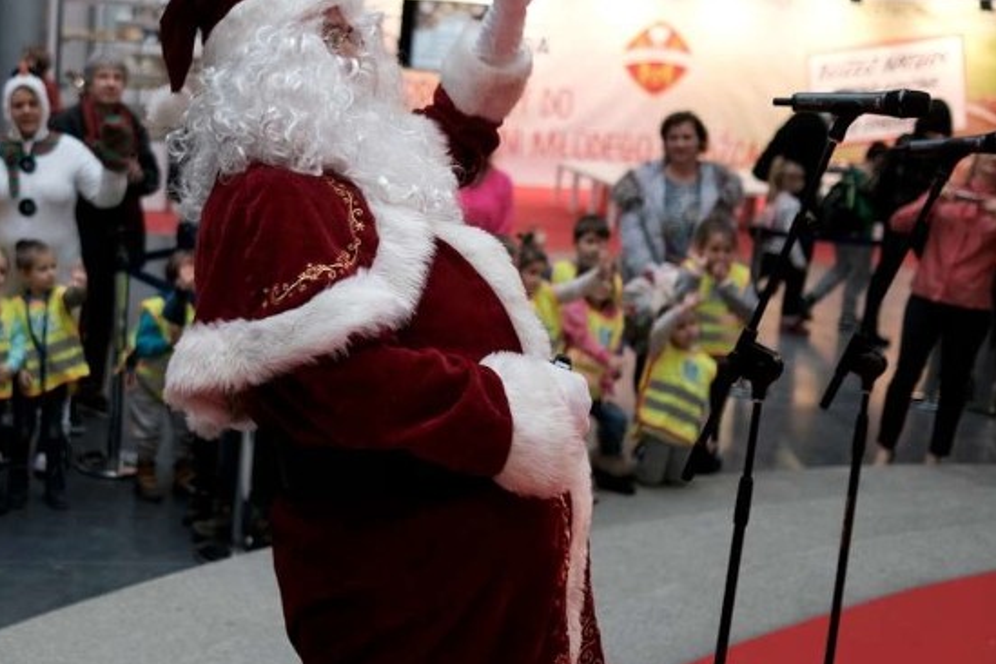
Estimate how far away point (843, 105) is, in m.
2.54
